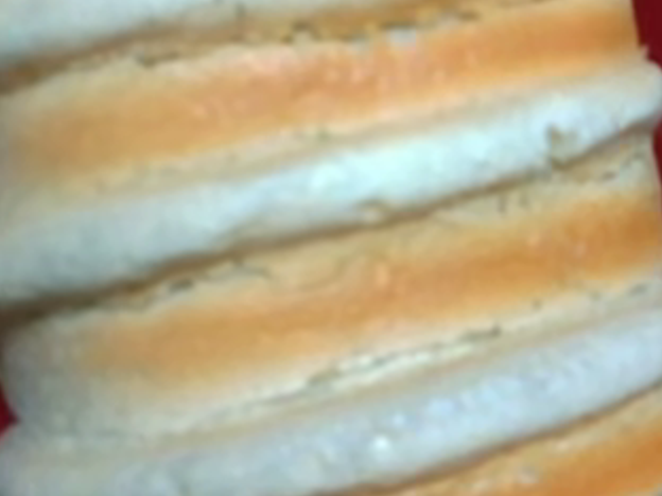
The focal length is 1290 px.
The distance from the camera to the point at (117, 151) is 3.6 inches.
The scene depth at the point at (109, 219) is 3.6 inches.
From the viewpoint of this photo, the point at (639, 350) is 3.9 inches away.
